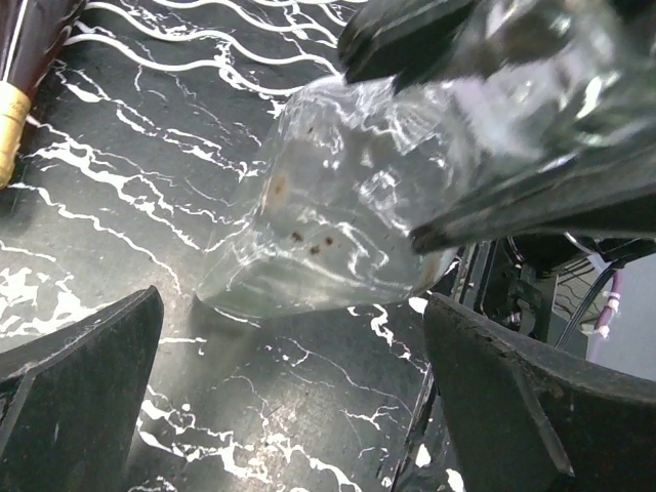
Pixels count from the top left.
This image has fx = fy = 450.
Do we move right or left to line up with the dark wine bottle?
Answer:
Left.
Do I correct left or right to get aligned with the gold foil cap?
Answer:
Left.
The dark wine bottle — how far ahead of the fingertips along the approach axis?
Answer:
Approx. 9 inches.
